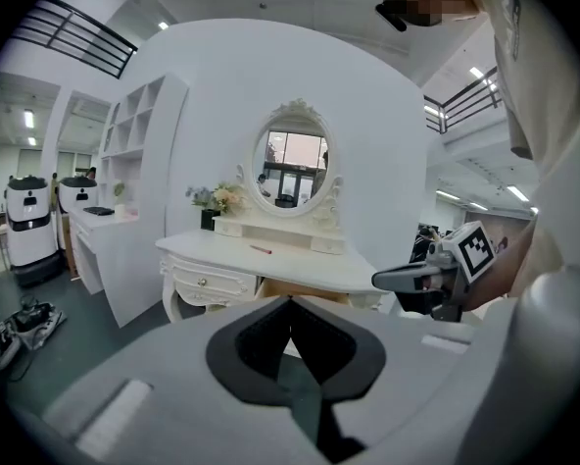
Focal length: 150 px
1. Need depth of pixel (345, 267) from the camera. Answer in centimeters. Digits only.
61.0
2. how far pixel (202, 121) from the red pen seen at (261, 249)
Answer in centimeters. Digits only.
107.3
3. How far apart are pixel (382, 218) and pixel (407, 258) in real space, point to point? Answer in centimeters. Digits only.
35.6
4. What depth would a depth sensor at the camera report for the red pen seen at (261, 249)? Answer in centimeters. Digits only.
67.7
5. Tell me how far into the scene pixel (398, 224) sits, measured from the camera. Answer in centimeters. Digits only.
83.1
